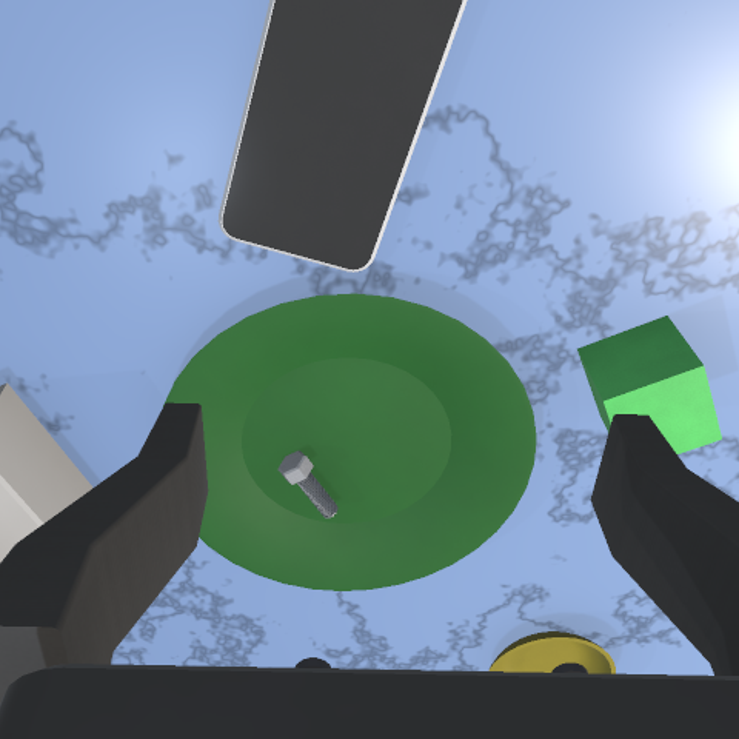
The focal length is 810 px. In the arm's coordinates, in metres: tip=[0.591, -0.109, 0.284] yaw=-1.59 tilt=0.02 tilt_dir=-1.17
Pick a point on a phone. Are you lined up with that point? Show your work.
Phone: pixel (333, 123)
Going straight down, the gripper lands at: (363, 139)
Gap right in the image ≈ -0.013 m
Gap up in the image ≈ 0.006 m
Image right, in the arm's axes = (cos(yaw), sin(yaw)) = (cos(-1.59), sin(-1.59)) = (-0.019, -1.000)
Image up, in the arm's axes = (-sin(yaw), cos(yaw)) = (1.000, -0.019)
Move = gap right * image right + gap up * image up = -0.013 * (-0.019, -1.000) + 0.006 * (1.000, -0.019) = (0.006, 0.013) m
Goal = tip + move = (0.591, -0.109) + (0.006, 0.013) = (0.597, -0.096) m
Distance to move = sqrt(0.006^2 + 0.013^2) = 0.014 m
Lined up (within 0.02 m)? 0.014 < 0.02, so yes
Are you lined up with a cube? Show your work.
Cube: pixel (653, 382)
Going straight down, the gripper lands at: (363, 139)
Gap right in the image ≈ 0.136 m
Gap up in the image ≈ -0.096 m
Image right, in the arm's axes = (cos(yaw), sin(yaw)) = (cos(-1.59), sin(-1.59)) = (-0.019, -1.000)
Image up, in the arm's axes = (-sin(yaw), cos(yaw)) = (1.000, -0.019)
Move = gap right * image right + gap up * image up = 0.136 * (-0.019, -1.000) + (-0.096) * (1.000, -0.019) = (-0.099, -0.134) m
Goal = tip + move = (0.591, -0.109) + (-0.099, -0.134) = (0.492, -0.243) m
Distance to move = sqrt((-0.099)^2 + (-0.134)^2) = 0.167 m
Lined up (within 0.02 m)? 0.167 >= 0.02, so no
